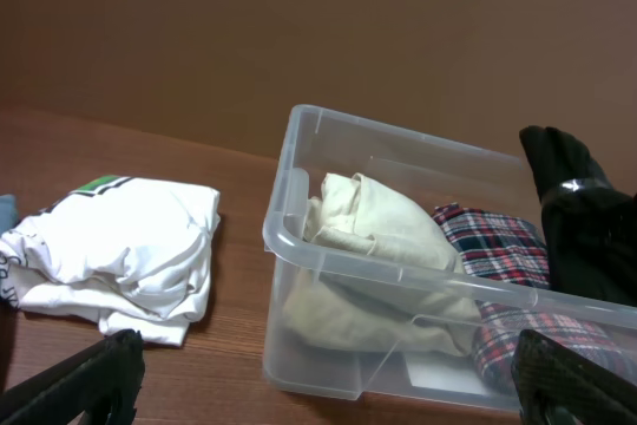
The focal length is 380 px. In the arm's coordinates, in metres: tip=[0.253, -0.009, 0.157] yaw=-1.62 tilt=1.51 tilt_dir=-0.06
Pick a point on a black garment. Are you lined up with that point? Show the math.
Black garment: pixel (606, 267)
Spot straight below the gripper: below the image
Gap right in the image ≈ 0.253 m
Gap up in the image ≈ 0.191 m
Image right, in the arm's axes = (cos(yaw), sin(yaw)) = (cos(-1.62), sin(-1.62)) = (-0.049, -0.999)
Image up, in the arm's axes = (-sin(yaw), cos(yaw)) = (0.999, -0.049)
Move = gap right × image right + gap up × image up = 0.253 × (-0.049, -0.999) + 0.191 × (0.999, -0.049) = (0.178, -0.262) m
Target = tip + move = (0.253, -0.009) + (0.178, -0.262) = (0.431, -0.271) m
Distance to move = √(0.178² + (-0.262)²) = 0.317 m
Lined up (within 0.02 m)? 0.317 ≥ 0.02, so no
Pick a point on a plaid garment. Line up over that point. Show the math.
Plaid garment: pixel (497, 241)
Spot straight below the gripper: below the image
Gap right in the image ≈ 0.205 m
Gap up in the image ≈ 0.271 m
Image right, in the arm's axes = (cos(yaw), sin(yaw)) = (cos(-1.62), sin(-1.62)) = (-0.049, -0.999)
Image up, in the arm's axes = (-sin(yaw), cos(yaw)) = (0.999, -0.049)
Move = gap right × image right + gap up × image up = 0.205 × (-0.049, -0.999) + 0.271 × (0.999, -0.049) = (0.261, -0.218) m
Target = tip + move = (0.253, -0.009) + (0.261, -0.218) = (0.514, -0.227) m
Distance to move = √(0.261² + (-0.218)²) = 0.340 m
Lined up to begin with (within 0.02 m)? 0.340 ≥ 0.02, so no
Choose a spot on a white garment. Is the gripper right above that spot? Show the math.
White garment: pixel (100, 260)
Spot straight below the gripper: below the image
Gap right in the image ≈ -0.140 m
Gap up in the image ≈ 0.155 m
Image right, in the arm's axes = (cos(yaw), sin(yaw)) = (cos(-1.62), sin(-1.62)) = (-0.049, -0.999)
Image up, in the arm's axes = (-sin(yaw), cos(yaw)) = (0.999, -0.049)
Move = gap right × image right + gap up × image up = -0.140 × (-0.049, -0.999) + 0.155 × (0.999, -0.049) = (0.162, 0.132) m
Target = tip + move = (0.253, -0.009) + (0.162, 0.132) = (0.415, 0.123) m
Distance to move = √(0.162² + 0.132²) = 0.209 m
Lined up (within 0.02 m)? 0.209 ≥ 0.02, so no
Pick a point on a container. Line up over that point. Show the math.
Container: pixel (444, 171)
Spot straight below the gripper: below the image
Gap right in the image ≈ 0.154 m
Gap up in the image ≈ 0.355 m
Image right, in the arm's axes = (cos(yaw), sin(yaw)) = (cos(-1.62), sin(-1.62)) = (-0.049, -0.999)
Image up, in the arm's axes = (-sin(yaw), cos(yaw)) = (0.999, -0.049)
Move = gap right × image right + gap up × image up = 0.154 × (-0.049, -0.999) + 0.355 × (0.999, -0.049) = (0.347, -0.171) m
Target = tip + move = (0.253, -0.009) + (0.347, -0.171) = (0.600, -0.180) m
Distance to move = √(0.347² + (-0.171)²) = 0.387 m
Lined up to begin with (within 0.02 m)? 0.387 ≥ 0.02, so no
